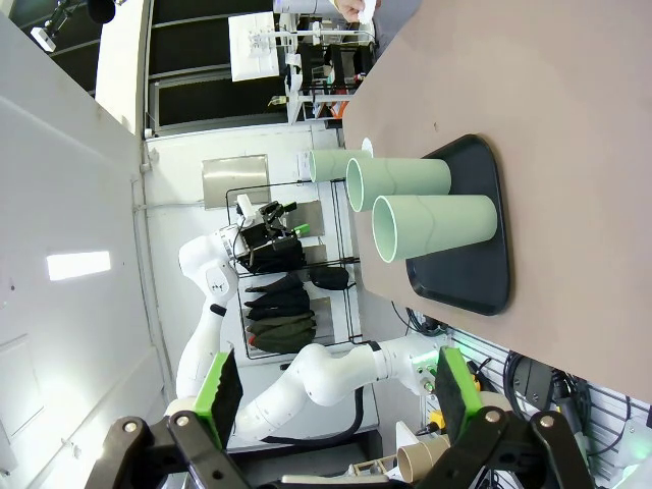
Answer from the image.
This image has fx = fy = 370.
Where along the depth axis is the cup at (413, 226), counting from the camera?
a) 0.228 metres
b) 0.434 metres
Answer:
b
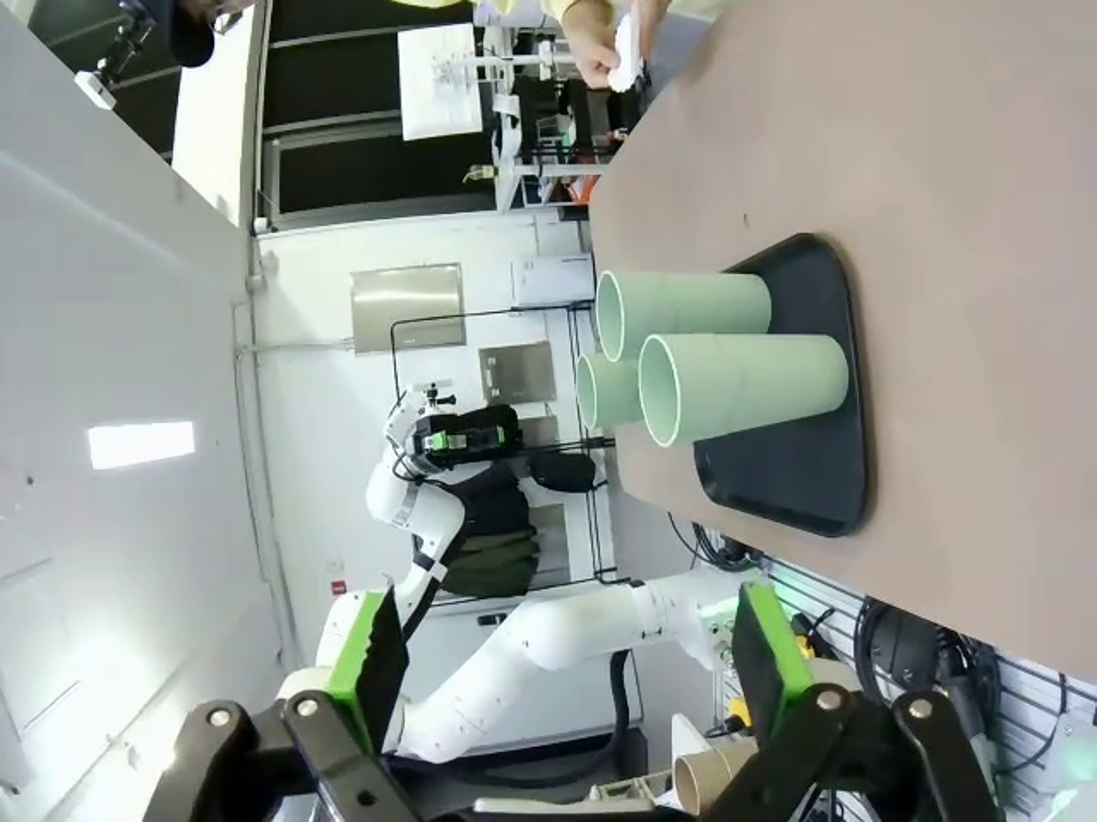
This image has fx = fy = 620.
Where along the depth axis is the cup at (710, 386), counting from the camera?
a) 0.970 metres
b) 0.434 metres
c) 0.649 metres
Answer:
b
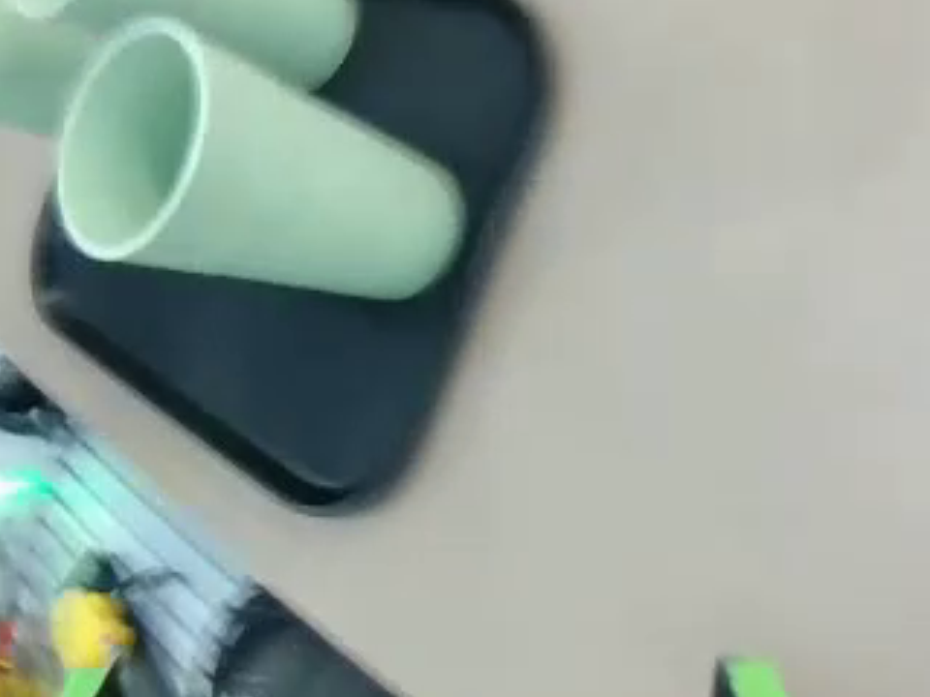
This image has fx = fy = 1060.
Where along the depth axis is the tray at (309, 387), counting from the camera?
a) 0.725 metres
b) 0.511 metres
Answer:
b
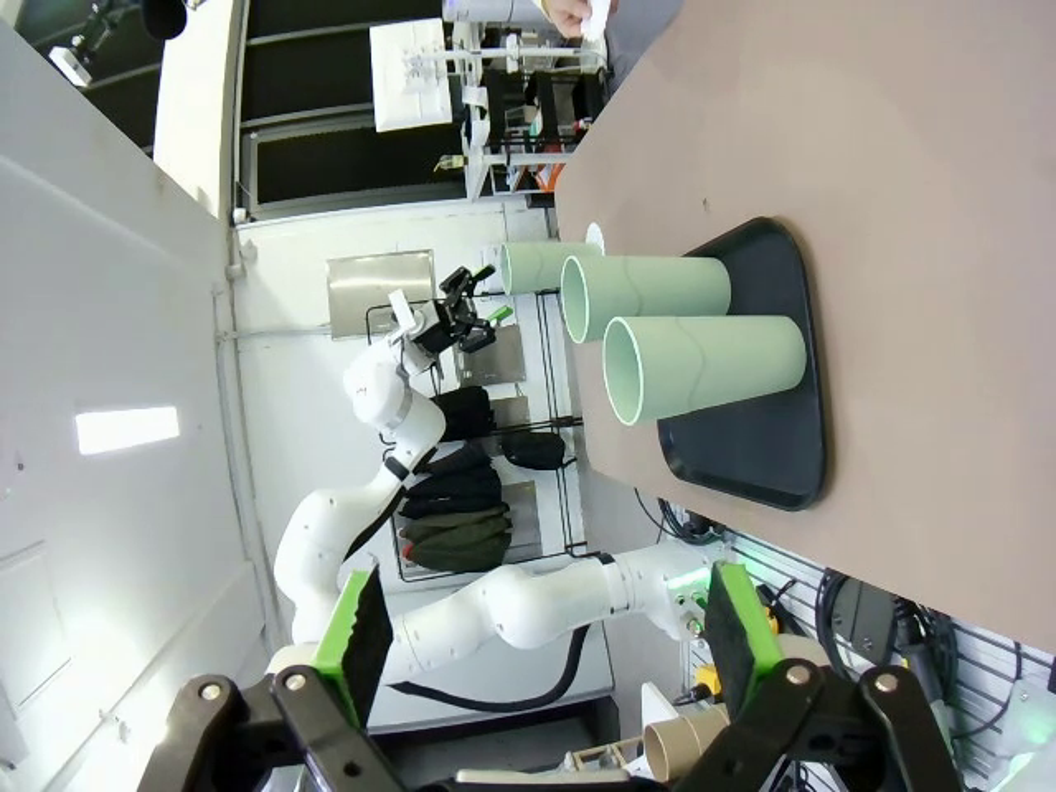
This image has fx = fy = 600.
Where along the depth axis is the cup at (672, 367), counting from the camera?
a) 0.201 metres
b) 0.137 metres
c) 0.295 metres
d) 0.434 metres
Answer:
d
